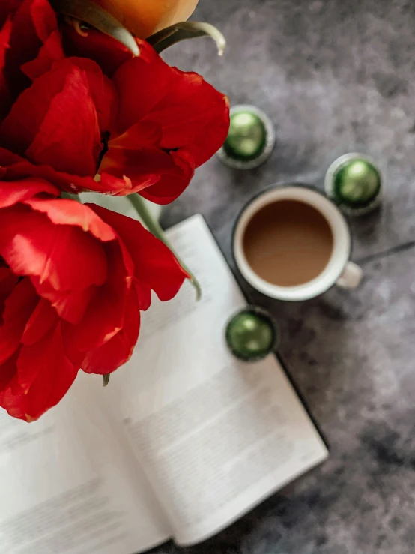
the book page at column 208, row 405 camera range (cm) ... 60.8
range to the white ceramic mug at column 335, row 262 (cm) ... 58.8
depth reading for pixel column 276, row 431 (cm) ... 61.6
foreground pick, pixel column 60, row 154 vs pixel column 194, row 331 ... pixel column 60, row 154
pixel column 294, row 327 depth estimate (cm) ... 62.3
